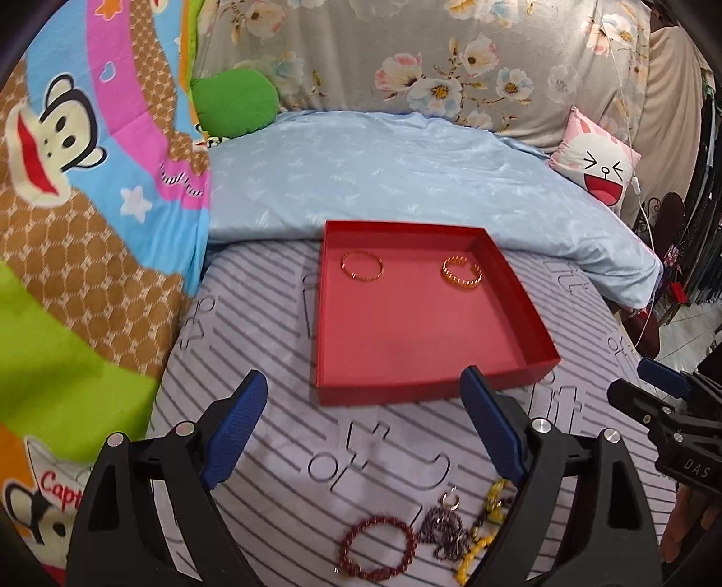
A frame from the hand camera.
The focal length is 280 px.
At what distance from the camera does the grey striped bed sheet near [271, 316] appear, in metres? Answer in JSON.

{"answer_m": 0.309}

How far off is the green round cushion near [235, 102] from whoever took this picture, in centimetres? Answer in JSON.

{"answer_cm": 67.2}

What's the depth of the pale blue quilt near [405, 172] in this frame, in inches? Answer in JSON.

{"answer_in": 21.5}

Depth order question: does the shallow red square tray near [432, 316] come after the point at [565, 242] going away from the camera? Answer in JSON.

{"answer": false}

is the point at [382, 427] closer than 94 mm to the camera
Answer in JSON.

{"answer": false}

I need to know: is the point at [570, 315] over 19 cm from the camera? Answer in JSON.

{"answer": true}

